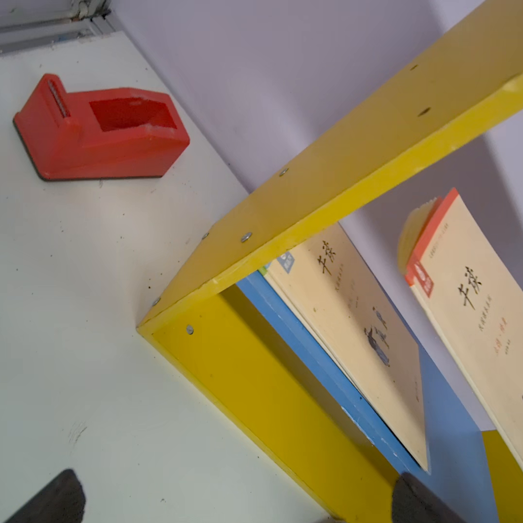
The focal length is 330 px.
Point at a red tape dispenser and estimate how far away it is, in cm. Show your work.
Pixel: (109, 132)
Opposite edges: (17, 128), (182, 122)
Size in pixels = sqrt((182 - 17)^2 + (128 - 122)^2) = 165 px
True size ≈ 15.5 cm
Depth = focal length * true size / size in pixels = 330 * 15.5 / 165 = 31.0 cm
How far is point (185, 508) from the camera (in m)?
0.295
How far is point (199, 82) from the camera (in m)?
0.499
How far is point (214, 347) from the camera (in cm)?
37.0
